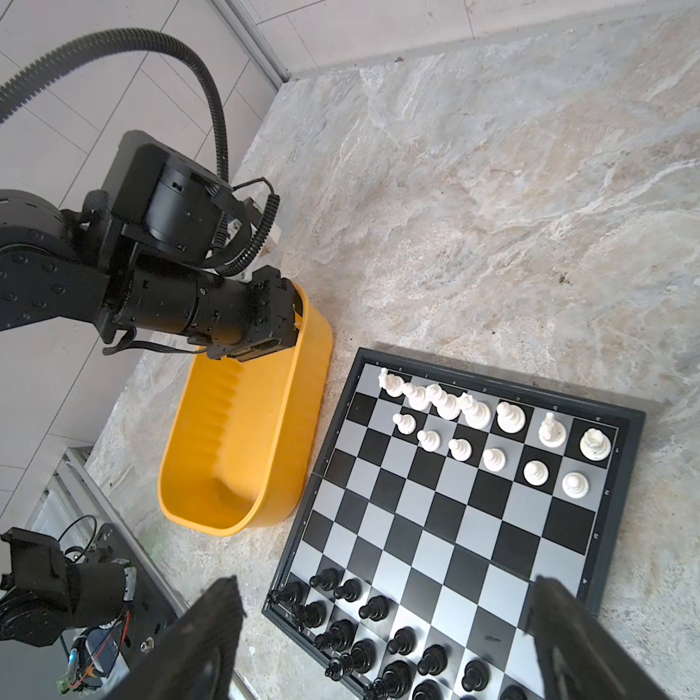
> In the camera's view, would moving the gripper a little to the right bring it sideways nearer to the white plastic chessmen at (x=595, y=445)?
Options: no | yes
yes
> If you kept only the pixel columns with index above width / 2, would the white plastic chessmen still be visible?
Options: yes | no
yes
